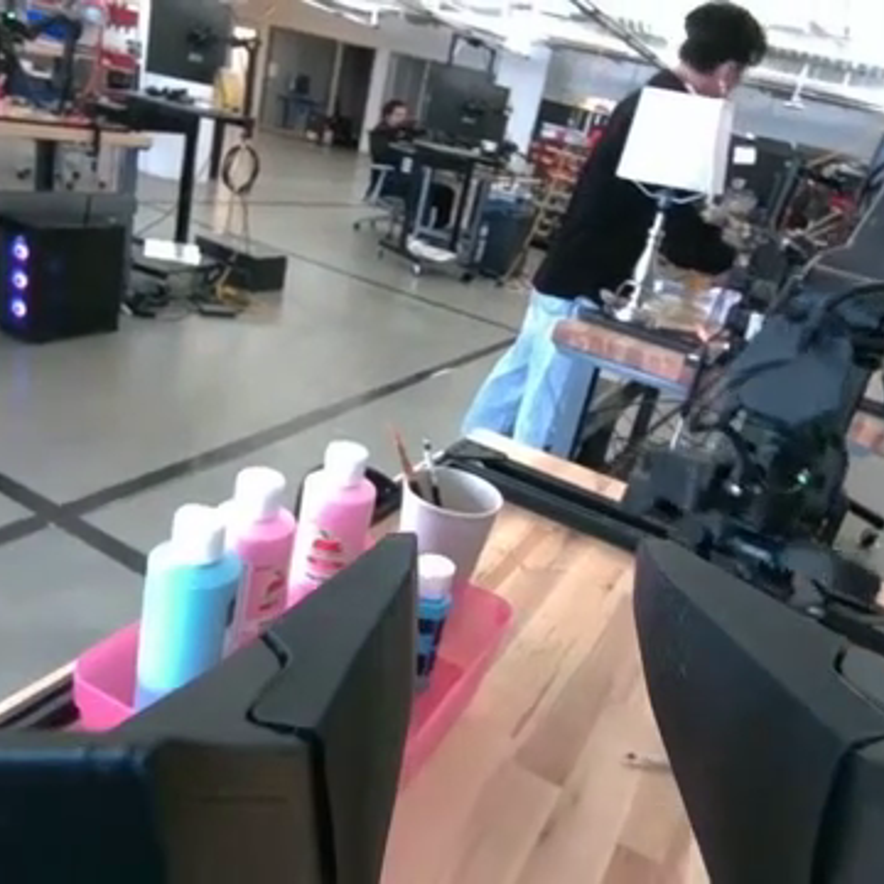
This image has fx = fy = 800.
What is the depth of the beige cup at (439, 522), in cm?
64.2
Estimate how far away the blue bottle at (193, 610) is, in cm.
41.8
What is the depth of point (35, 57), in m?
3.21
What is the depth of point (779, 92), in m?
4.86
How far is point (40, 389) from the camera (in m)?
2.96
